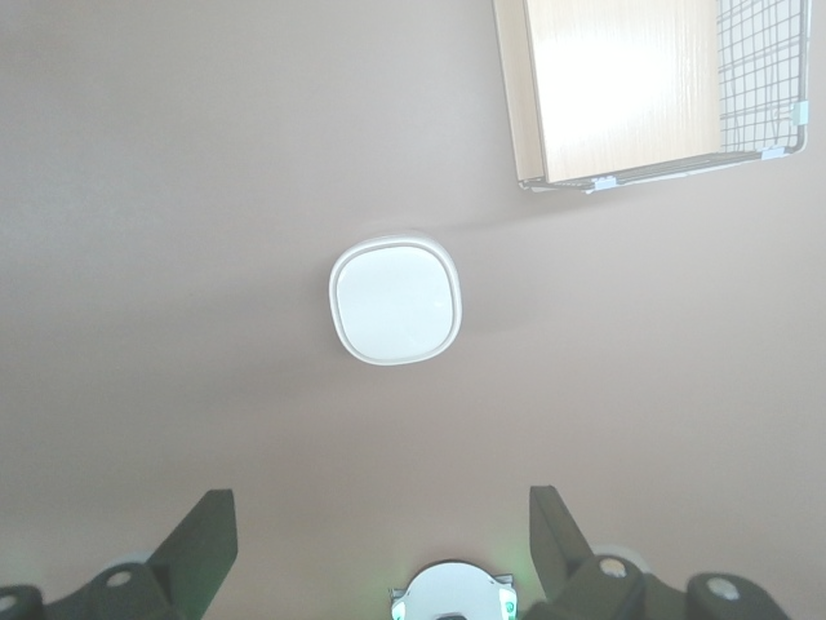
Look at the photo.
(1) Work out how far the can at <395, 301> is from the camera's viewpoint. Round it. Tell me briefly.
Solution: In this image, the depth of the can at <395, 301> is roughly 0.51 m.
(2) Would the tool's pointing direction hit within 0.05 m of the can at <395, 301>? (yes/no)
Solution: yes
